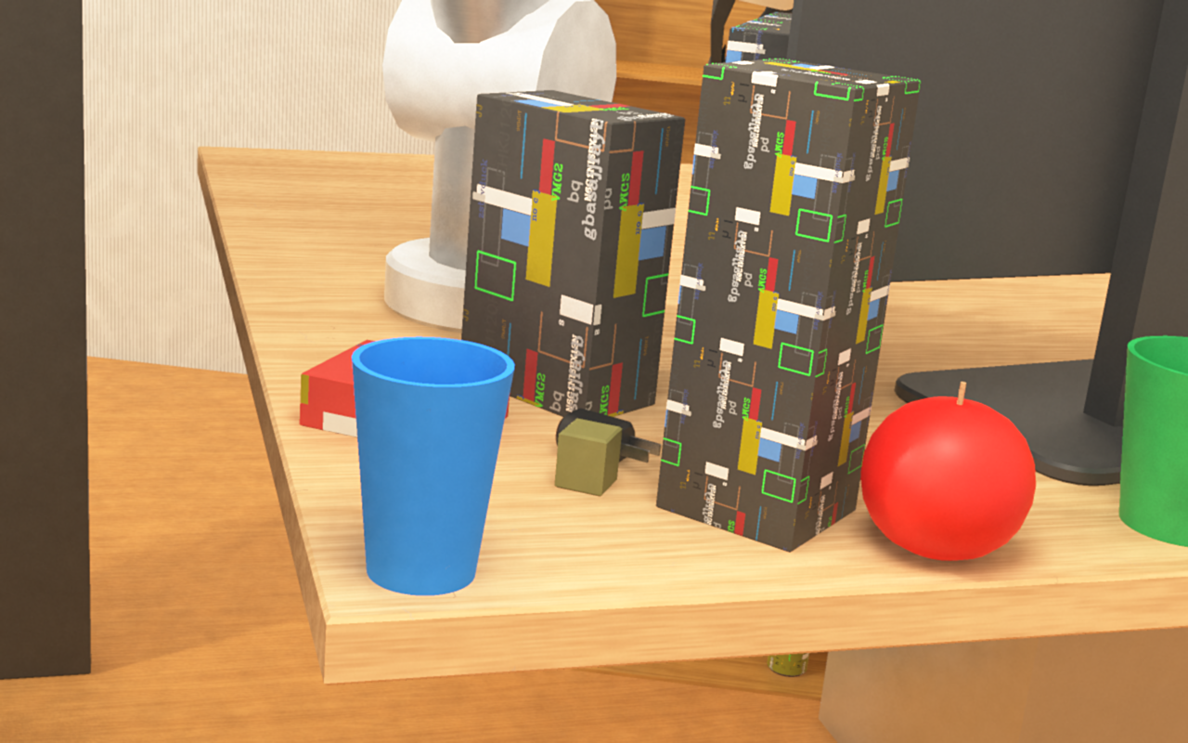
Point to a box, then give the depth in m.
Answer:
(783,294), 0.667 m

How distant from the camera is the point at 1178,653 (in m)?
1.875

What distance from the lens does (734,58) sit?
81.3 centimetres

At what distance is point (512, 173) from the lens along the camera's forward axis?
2.740 ft

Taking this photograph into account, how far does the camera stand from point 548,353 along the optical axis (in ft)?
2.757

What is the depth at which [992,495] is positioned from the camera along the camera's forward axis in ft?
2.177

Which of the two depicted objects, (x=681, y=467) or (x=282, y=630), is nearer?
(x=681, y=467)

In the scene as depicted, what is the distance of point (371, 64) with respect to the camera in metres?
3.467

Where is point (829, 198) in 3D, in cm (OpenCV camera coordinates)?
(10.0, -7.4, 64.6)

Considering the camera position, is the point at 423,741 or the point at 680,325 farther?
the point at 423,741

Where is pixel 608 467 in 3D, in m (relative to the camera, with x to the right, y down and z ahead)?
(0.007, 0.047, 0.738)

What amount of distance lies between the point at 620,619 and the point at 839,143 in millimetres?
219

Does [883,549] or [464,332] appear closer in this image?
[883,549]

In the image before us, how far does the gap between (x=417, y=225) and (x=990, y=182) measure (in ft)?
1.892

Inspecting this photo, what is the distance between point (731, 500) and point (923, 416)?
0.096 meters

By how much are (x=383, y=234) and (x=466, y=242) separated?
0.252 m

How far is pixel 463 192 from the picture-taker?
3.216 feet

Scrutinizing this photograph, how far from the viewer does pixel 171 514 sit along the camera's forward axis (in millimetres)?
2899
